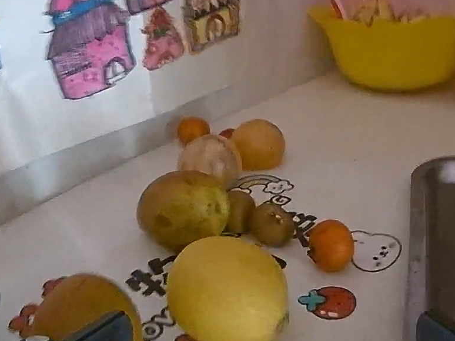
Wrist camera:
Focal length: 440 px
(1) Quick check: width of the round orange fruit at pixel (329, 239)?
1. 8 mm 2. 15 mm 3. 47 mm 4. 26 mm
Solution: 4
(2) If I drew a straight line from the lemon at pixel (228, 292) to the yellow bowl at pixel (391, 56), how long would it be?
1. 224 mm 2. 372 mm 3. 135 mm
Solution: 2
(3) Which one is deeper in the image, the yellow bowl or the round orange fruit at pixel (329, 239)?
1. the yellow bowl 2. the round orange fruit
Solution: 1
